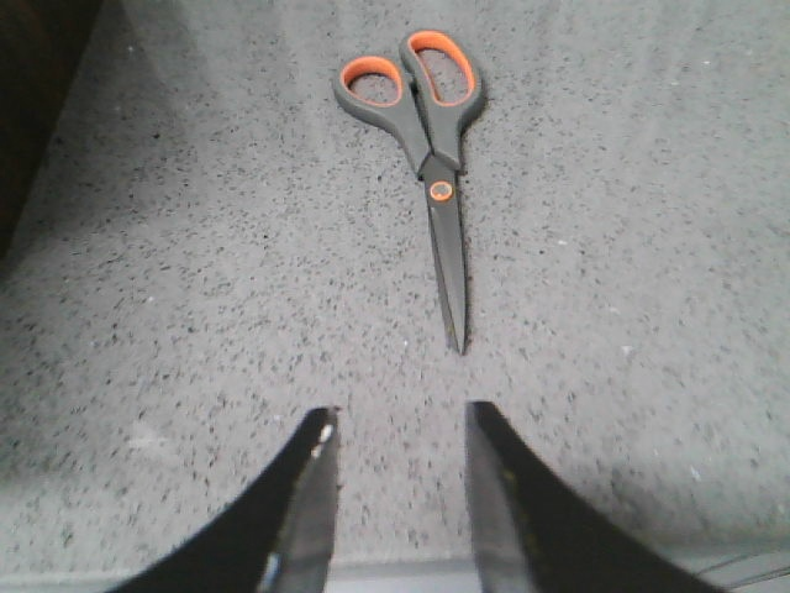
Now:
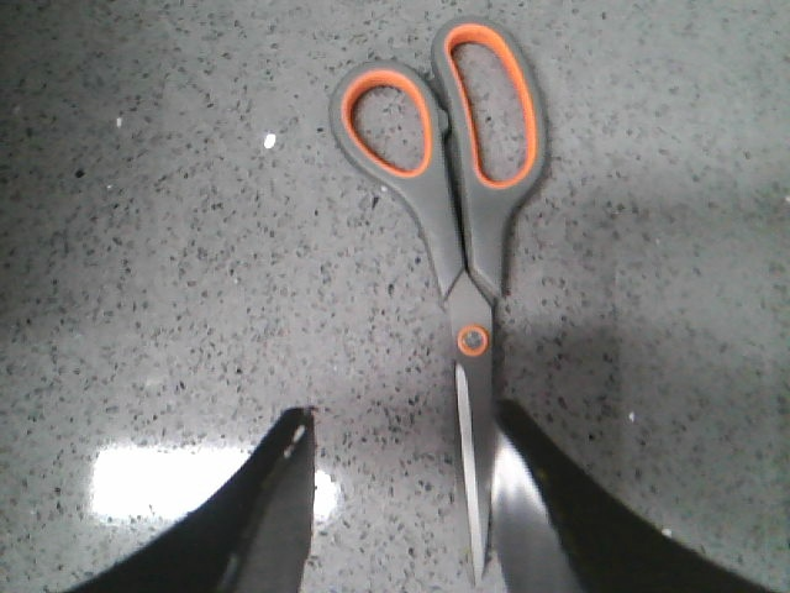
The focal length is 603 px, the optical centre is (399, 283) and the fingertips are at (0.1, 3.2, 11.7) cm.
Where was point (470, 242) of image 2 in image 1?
[434, 137]
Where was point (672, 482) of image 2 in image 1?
[611, 275]
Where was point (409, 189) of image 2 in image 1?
[387, 112]
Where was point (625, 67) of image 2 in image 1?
[531, 51]
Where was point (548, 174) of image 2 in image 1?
[487, 107]
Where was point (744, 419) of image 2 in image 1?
[660, 230]
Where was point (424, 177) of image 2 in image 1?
[398, 105]
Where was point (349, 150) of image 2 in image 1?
[346, 97]
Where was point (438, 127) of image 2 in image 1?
[406, 80]
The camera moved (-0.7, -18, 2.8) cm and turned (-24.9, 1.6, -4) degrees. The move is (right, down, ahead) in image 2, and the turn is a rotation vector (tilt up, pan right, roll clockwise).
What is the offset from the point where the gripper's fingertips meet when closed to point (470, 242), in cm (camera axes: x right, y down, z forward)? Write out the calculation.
Match in image 1: (434, 137)
Lens distortion: small
Without the rotation = (434, 137) rotated by (24.9, -1.6, 4) degrees = (446, -193)
Shift in y = -193 - 242 = -435 px
Pixels from centre = -193 - 283 = -476 px
Depth = (focal length * move down - pixels from centre * move ahead) / shift = (603 * (-18) - (-476) * 2.8) / (-435) = (-10854 - (-1332.8)) / (-435) = -9521.2 / (-435) = 21.9 cm
Right of the camera = (x - centre x) * depth / focal length = (470 - 399) * 21.9 / 603 = 2.6 cm
Down from the camera = (y - centre y) * depth / focal length = (242 - 283) * 21.9 / 603 = -1.5 cm
Offset = (right, down, depth) - fingertips = (2.6, -1.5, 21.9) - (0.1, 3.2, 11.7) = (2.5, -4.7, 10.2) cm
Between the fingers? no
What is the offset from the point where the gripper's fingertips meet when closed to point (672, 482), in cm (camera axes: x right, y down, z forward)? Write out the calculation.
Match in image 1: (611, 275)
Lens distortion: small
Without the rotation = (611, 275) rotated by (24.9, -1.6, 4) degrees = (622, 12)
Shift in y = 12 - 482 = -470 px
Pixels from centre = 12 - 283 = -271 px
Depth = (focal length * move down - pixels from centre * move ahead) / shift = (603 * (-18) - (-271) * 2.8) / (-470) = (-10854 - (-758.8)) / (-470) = -10095.2 / (-470) = 21.5 cm
Right of the camera ≈ 9.6 cm
Down from the camera ≈ 7.0 cm
Offset = (right, down, depth) - fingertips = (9.6, 7.0, 21.5) - (0.1, 3.2, 11.7) = (9.5, 3.8, 9.8) cm
Between the fingers? no
